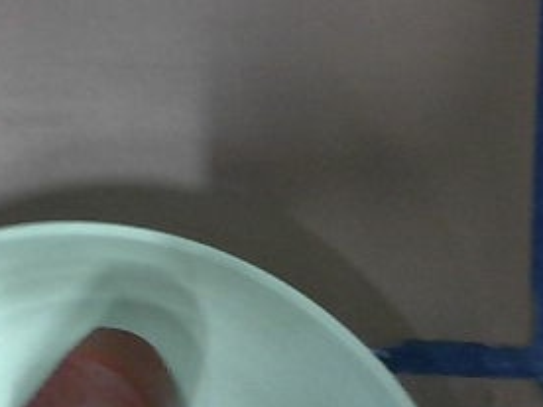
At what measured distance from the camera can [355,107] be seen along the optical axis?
24.8 cm

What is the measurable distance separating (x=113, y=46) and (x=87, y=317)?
76 millimetres

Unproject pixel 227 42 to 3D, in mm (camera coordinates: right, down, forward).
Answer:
(-12, -44, 246)

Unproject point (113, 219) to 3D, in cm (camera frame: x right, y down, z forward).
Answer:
(-4.5, 0.4, 25.7)

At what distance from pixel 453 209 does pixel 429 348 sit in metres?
0.040

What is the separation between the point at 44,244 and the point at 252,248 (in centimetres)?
5.8

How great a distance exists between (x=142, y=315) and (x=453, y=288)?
8.6 centimetres

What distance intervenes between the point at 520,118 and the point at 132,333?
12.1cm

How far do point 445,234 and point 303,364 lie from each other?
0.172 feet

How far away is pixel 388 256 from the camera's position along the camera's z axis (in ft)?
0.842

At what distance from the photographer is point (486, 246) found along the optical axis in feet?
0.837

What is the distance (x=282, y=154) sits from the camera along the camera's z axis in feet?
0.825

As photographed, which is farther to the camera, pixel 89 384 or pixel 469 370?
pixel 469 370

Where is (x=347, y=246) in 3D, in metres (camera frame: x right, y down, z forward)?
(0.021, 0.012, 0.256)

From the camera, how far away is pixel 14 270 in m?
0.245

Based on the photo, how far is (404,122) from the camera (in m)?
0.249

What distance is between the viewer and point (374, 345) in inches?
10.30

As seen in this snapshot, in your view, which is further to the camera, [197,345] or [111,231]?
[197,345]

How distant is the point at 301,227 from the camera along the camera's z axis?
25.6 cm

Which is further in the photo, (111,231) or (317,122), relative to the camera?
(317,122)

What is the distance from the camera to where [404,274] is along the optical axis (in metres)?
0.257
